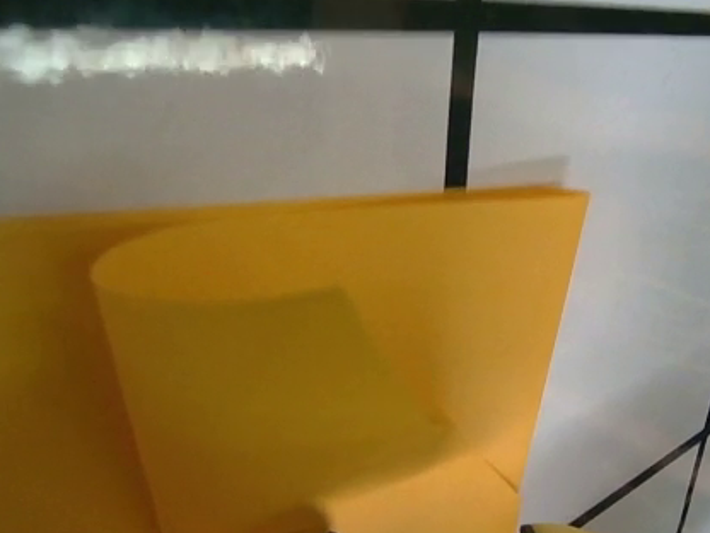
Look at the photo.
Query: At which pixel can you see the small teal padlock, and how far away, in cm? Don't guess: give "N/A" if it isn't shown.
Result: N/A
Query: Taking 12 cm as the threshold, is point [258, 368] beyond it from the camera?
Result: No
